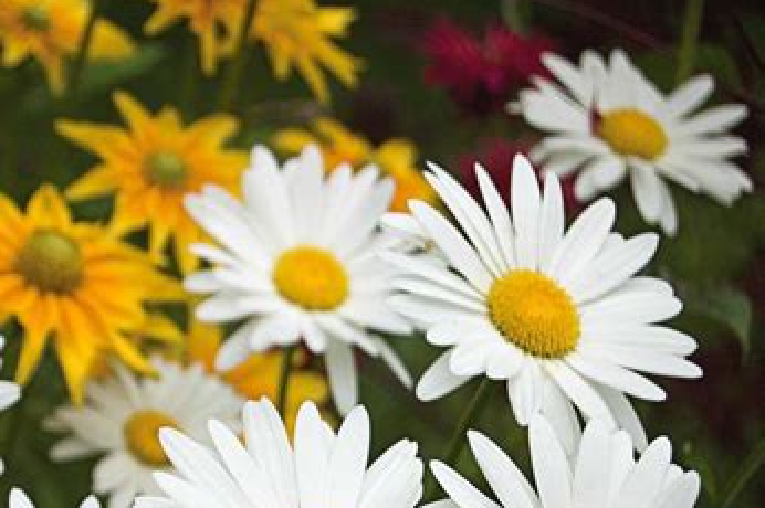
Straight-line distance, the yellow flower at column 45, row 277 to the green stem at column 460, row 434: 0.141 metres.
